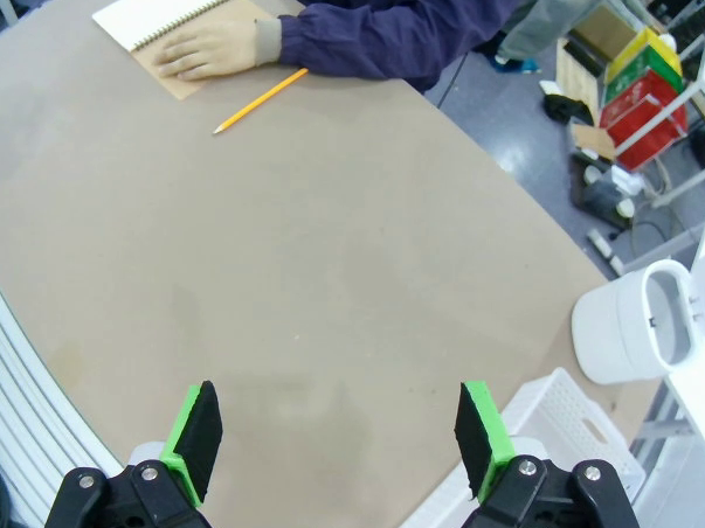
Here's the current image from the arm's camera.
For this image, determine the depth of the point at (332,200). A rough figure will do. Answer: Approx. 50 centimetres.
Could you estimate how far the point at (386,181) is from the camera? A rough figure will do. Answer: Approx. 52 centimetres.
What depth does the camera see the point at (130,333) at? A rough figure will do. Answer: Approx. 40 centimetres.
